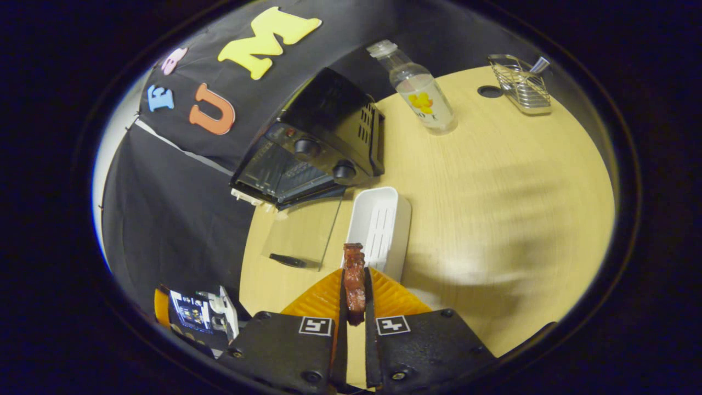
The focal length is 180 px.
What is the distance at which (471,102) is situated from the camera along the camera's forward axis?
22.9 cm

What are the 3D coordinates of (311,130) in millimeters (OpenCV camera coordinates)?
(-47, -97, 190)

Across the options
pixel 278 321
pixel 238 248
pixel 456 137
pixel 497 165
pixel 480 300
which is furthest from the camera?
pixel 238 248

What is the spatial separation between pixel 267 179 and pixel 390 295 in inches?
18.06

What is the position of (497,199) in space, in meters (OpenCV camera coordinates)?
(0.180, -0.004, 0.161)

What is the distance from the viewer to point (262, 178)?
0.438 metres

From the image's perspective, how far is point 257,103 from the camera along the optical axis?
1.669 feet

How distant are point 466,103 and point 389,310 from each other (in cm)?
38.8

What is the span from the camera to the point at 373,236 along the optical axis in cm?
26.0

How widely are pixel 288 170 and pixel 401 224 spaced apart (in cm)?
37.6

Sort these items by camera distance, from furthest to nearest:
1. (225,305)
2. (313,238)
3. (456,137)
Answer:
(225,305) > (313,238) > (456,137)

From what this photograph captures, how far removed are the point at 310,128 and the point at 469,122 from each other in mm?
264

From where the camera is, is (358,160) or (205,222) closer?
(358,160)

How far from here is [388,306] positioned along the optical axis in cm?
8.3

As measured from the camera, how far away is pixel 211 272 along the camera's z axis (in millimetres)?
795

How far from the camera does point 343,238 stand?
0.302m

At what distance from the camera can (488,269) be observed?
5.40 inches

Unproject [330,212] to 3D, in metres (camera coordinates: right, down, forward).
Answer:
(-0.044, 0.024, 0.362)

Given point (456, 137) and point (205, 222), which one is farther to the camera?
point (205, 222)

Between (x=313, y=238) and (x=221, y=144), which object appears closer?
(x=313, y=238)

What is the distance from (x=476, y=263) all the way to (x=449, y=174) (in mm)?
145

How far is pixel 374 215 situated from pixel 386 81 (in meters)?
0.489

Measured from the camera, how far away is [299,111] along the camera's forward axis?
181 millimetres
